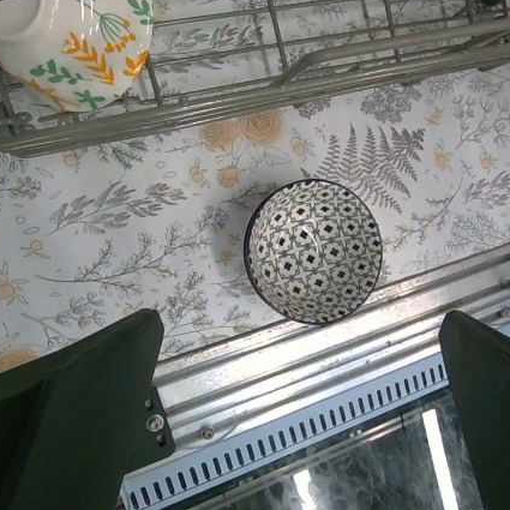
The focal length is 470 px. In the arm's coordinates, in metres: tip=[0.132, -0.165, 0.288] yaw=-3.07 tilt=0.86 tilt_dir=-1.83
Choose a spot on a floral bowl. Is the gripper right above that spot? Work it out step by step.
Floral bowl: at (75, 39)
Where the gripper would land: (193, 259)
Offset right in the picture ≈ -0.077 m
Offset up in the picture ≈ 0.138 m
Picture right, in the arm's axes = (cos(yaw), sin(yaw)) = (cos(-3.07), sin(-3.07)) = (-0.997, -0.072)
Picture up, in the arm's axes = (-sin(yaw), cos(yaw)) = (0.072, -0.997)
Move = offset right × picture right + offset up × picture up = -0.077 × (-0.997, -0.072) + 0.138 × (0.072, -0.997) = (0.087, -0.132) m
Goal = tip + move = (0.132, -0.165) + (0.087, -0.132) = (0.219, -0.297) m
Length of the move = √(0.087² + (-0.132)²) = 0.158 m
Lined up (within 0.02 m)? 0.158 ≥ 0.02, so no
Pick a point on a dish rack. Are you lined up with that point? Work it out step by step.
Dish rack: at (251, 40)
Where the gripper would land: (193, 259)
Offset right in the picture ≈ 0.053 m
Offset up in the picture ≈ 0.194 m
Picture right, in the arm's axes = (cos(yaw), sin(yaw)) = (cos(-3.07), sin(-3.07)) = (-0.997, -0.072)
Picture up, in the arm's axes = (-sin(yaw), cos(yaw)) = (0.072, -0.997)
Move = offset right × picture right + offset up × picture up = 0.053 × (-0.997, -0.072) + 0.194 × (0.072, -0.997) = (-0.039, -0.197) m
Goal = tip + move = (0.132, -0.165) + (-0.039, -0.197) = (0.093, -0.362) m
Length of the move = √((-0.039)² + (-0.197)²) = 0.201 m
Lined up (within 0.02 m)? 0.201 ≥ 0.02, so no
